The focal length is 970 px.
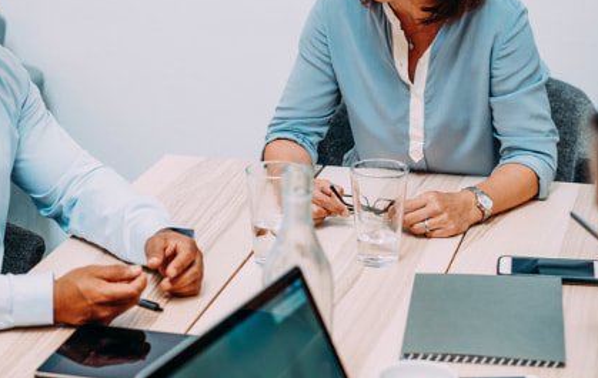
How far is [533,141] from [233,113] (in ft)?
4.87

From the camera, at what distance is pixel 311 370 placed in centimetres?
110

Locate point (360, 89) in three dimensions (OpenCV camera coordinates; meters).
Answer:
(0.15, -0.24, 2.30)

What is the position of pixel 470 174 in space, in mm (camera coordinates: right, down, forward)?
(381, -32, 2149)

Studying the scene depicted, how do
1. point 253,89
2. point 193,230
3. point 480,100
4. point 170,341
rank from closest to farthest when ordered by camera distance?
1. point 170,341
2. point 193,230
3. point 480,100
4. point 253,89

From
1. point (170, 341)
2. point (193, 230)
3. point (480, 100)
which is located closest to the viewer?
point (170, 341)

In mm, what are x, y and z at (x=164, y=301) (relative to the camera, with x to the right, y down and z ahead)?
(-218, 183, 1583)

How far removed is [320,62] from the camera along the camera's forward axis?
2.32 m

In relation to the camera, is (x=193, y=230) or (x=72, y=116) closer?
(x=193, y=230)

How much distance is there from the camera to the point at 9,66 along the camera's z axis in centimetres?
206

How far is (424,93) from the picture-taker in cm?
224

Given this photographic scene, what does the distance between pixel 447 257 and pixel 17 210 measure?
82.4 inches

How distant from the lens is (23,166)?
81.2 inches

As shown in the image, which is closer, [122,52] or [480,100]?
[480,100]

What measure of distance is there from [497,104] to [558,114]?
228 millimetres

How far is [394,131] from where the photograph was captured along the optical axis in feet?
7.57

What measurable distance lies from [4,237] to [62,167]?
0.34 m

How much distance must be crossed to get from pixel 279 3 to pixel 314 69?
36.5 inches

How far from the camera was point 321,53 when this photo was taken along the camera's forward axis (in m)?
2.31

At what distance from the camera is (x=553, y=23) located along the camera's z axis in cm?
297

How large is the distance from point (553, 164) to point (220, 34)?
5.05 ft

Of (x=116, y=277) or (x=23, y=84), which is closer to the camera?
(x=116, y=277)

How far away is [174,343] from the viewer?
143 centimetres
